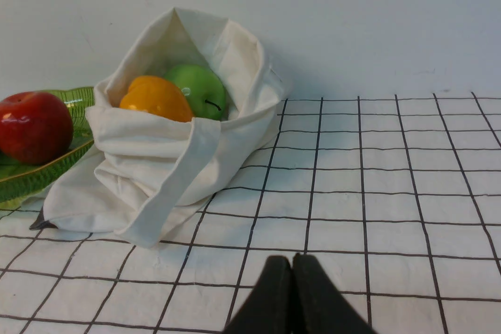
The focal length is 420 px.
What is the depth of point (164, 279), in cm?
32.1
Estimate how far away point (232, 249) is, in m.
0.34
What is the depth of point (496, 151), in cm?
43.1
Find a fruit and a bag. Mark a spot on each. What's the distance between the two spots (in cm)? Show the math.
Fruit: pixel (155, 99), depth ~ 39.5 cm
Bag: pixel (155, 160), depth ~ 37.7 cm
Difference across the image ~ 5.7 cm
Depth difference = 39.5 - 37.7 = 1.8 cm
Distance = sqrt(difference across the image**2 + depth difference**2) = sqrt(5.7**2 + 1.8**2) = 6.0 cm
